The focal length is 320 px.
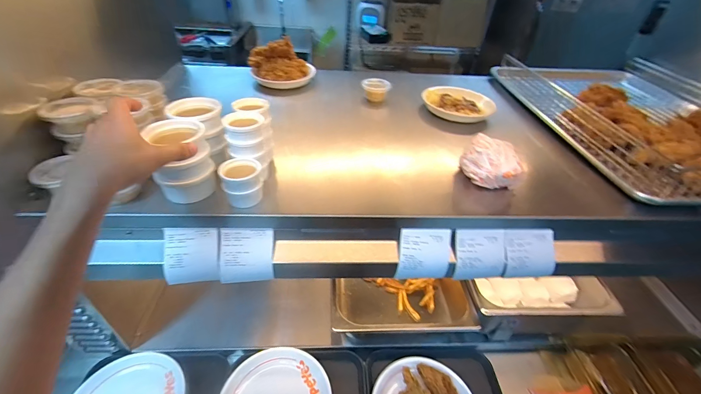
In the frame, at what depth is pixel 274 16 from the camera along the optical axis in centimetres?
219.4

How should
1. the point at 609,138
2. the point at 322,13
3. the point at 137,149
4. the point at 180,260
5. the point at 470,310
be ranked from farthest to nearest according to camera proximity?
the point at 322,13 > the point at 470,310 > the point at 609,138 > the point at 180,260 > the point at 137,149

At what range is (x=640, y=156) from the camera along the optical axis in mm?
565

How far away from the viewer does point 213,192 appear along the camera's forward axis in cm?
50.9

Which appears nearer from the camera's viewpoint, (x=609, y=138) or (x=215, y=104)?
(x=215, y=104)

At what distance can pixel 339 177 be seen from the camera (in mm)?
561

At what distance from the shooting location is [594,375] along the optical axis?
0.71 meters

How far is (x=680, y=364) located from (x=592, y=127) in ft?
2.06

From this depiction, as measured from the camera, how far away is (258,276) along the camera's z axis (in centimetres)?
48.1

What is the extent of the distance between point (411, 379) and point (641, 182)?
575 mm

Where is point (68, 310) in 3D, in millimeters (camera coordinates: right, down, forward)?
(-247, 100, 278)

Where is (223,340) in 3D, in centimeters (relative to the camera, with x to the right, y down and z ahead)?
(-30.0, 34.0, 74.8)

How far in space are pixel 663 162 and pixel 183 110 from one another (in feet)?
2.56

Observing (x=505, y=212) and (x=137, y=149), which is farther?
(x=505, y=212)

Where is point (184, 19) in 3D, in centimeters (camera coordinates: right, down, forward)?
(-103.3, -110.6, 196.7)

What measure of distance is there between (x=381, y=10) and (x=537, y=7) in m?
0.91

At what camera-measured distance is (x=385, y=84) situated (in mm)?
788

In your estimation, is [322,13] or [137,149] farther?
[322,13]

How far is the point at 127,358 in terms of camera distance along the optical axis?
0.69m

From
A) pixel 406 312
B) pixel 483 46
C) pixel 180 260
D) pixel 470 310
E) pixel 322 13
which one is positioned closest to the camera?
pixel 180 260

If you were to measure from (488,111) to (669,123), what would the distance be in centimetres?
38.3

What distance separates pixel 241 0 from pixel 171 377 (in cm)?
226.9

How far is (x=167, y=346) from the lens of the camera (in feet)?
2.35
